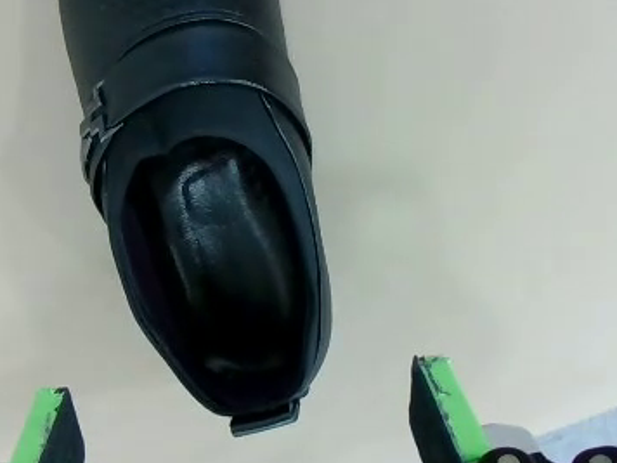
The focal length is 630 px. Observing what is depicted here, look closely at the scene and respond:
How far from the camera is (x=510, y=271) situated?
312 mm

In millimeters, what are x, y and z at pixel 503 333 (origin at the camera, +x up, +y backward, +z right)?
(-55, -323, 104)

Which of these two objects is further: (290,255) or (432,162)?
(432,162)

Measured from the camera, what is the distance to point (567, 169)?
11.77 inches

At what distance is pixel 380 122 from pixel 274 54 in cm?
9.4

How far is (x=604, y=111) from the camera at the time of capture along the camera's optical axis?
0.292 m

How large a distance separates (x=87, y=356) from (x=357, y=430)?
0.148 metres

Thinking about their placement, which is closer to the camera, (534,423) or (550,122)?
(550,122)

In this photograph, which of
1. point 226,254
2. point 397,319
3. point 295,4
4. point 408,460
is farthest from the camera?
point 408,460

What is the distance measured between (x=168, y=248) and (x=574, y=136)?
0.210 meters

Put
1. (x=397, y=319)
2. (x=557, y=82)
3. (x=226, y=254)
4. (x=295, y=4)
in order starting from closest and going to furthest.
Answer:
(x=226, y=254)
(x=295, y=4)
(x=557, y=82)
(x=397, y=319)

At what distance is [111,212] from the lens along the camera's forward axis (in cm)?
19.1

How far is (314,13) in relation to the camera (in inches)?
10.41

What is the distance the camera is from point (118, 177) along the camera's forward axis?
186mm

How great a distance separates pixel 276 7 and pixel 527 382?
9.61 inches

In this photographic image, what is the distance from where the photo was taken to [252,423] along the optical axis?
0.204 meters

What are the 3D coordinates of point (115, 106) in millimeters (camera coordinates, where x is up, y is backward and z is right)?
(39, -188, -60)

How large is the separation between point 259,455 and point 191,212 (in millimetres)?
194

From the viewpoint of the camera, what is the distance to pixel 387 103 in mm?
280

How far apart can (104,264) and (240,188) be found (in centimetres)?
13.3

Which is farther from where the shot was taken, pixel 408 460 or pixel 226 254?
pixel 408 460

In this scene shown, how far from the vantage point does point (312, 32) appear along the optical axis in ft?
0.875

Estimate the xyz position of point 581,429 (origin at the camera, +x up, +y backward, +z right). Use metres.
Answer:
(-0.508, -1.459, 0.700)
